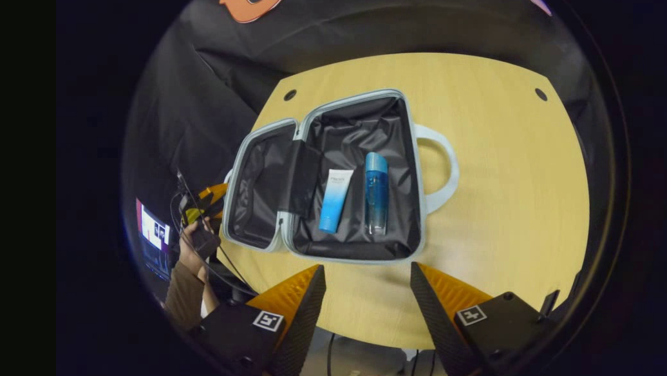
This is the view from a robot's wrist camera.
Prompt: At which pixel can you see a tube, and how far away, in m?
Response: (335, 200), 0.379 metres

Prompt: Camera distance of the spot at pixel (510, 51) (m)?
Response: 0.295

